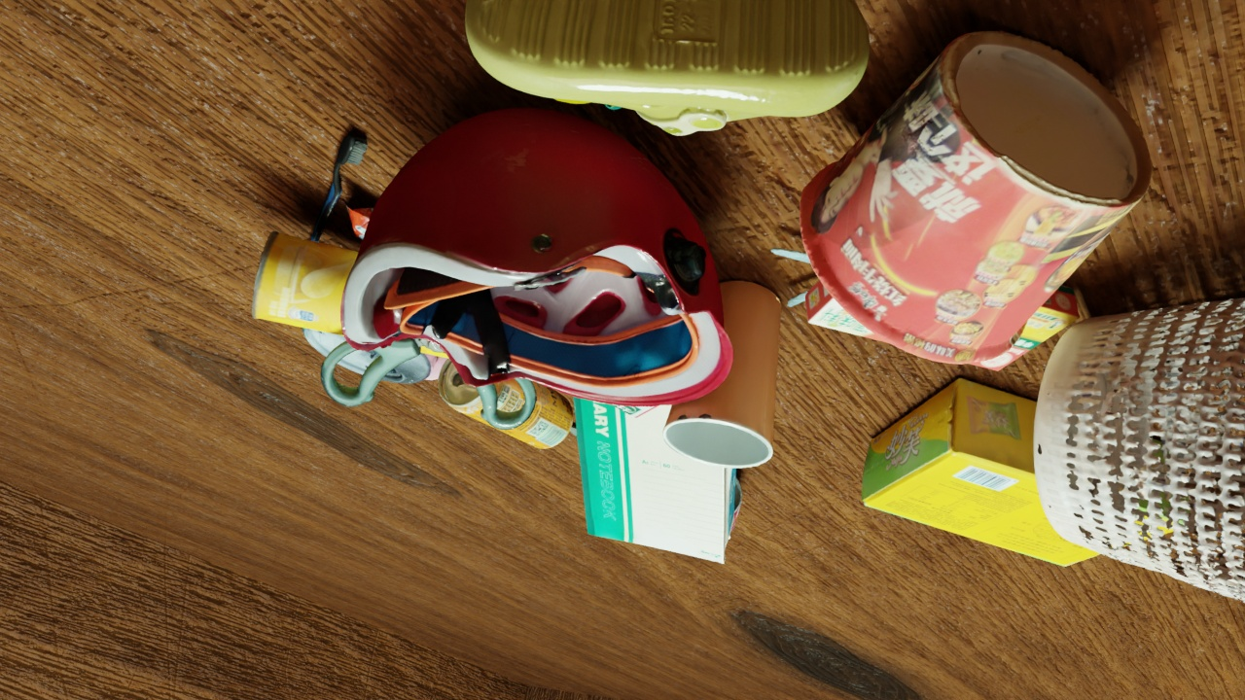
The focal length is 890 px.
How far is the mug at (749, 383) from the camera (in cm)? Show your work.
Edges: (728, 280), (717, 466)
Real span ≈ 13.6 cm
Span in pixels = √((728 - 717)² + (466 - 280)²) = 186 px
Distance from the camera = focal length × real span / span in pixels = 890 × 13.6 / 186 = 65.1 cm
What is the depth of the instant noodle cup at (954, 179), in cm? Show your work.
Edges: (1095, 79), (854, 320)
Real span ≈ 16.7 cm
Span in pixels = √((1095 - 854)² + (320 - 79)²) = 341 px
Distance from the camera = focal length × real span / span in pixels = 890 × 16.7 / 341 = 43.6 cm
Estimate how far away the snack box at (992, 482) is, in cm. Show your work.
Edges: (862, 482), (1096, 554)
Real span ≈ 21.0 cm
Span in pixels = √((1096 - 862)² + (554 - 482)²) = 245 px
Distance from the camera = focal length × real span / span in pixels = 890 × 21.0 / 245 = 76.3 cm
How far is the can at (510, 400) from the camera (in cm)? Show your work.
Edges: (440, 373), (570, 431)
Real span ≈ 13.0 cm
Span in pixels = √((570 - 440)² + (431 - 373)²) = 142 px
Distance from the camera = focal length × real span / span in pixels = 890 × 13.0 / 142 = 81.5 cm
